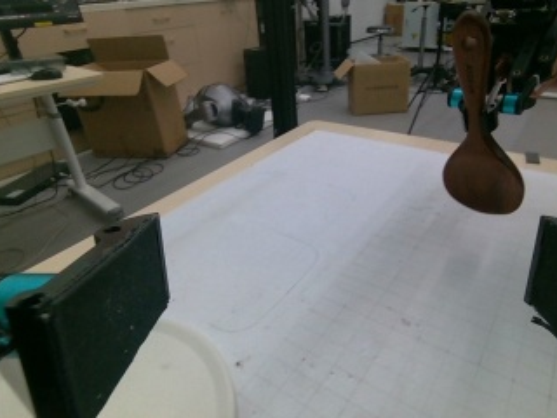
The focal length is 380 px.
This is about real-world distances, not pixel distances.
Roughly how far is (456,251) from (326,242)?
0.468 ft

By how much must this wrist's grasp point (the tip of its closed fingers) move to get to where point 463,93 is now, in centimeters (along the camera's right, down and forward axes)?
(11.9, -9.3, 15.6)

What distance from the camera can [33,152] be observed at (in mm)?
1789

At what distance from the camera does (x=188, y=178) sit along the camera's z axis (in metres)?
2.115

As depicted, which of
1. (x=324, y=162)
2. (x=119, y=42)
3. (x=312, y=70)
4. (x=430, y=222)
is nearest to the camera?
(x=430, y=222)

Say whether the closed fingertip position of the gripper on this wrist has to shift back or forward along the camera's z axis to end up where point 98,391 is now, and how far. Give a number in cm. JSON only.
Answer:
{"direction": "back", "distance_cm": 4.7}

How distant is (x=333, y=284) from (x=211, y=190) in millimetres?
270

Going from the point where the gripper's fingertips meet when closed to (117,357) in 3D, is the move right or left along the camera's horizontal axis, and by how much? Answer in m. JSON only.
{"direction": "left", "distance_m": 0.048}

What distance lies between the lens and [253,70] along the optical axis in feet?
10.718

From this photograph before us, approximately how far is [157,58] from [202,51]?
0.862 m

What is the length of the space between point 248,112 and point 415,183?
2.137 meters

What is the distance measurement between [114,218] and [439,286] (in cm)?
166.3

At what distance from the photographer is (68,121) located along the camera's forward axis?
96.91 inches

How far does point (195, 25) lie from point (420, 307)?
10.506 feet

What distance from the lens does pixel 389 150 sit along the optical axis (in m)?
0.642

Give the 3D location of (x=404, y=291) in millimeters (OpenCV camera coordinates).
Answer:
(121, 79, 353)

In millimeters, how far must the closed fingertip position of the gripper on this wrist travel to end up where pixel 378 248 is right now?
316

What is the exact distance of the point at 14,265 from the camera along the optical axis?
1564mm

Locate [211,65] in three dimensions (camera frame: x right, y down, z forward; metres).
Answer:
(-0.559, -1.212, 3.231)

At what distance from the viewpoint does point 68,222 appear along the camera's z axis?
1.817 meters

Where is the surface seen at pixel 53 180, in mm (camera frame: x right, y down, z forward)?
(-1229, -158, 2161)

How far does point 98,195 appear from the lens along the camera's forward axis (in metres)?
1.867

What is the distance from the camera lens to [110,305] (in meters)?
0.070

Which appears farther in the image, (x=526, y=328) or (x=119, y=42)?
(x=119, y=42)

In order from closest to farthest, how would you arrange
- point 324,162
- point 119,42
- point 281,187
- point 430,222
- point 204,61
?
1. point 430,222
2. point 281,187
3. point 324,162
4. point 119,42
5. point 204,61

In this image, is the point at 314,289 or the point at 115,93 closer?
the point at 314,289

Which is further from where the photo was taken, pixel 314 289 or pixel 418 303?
pixel 314 289
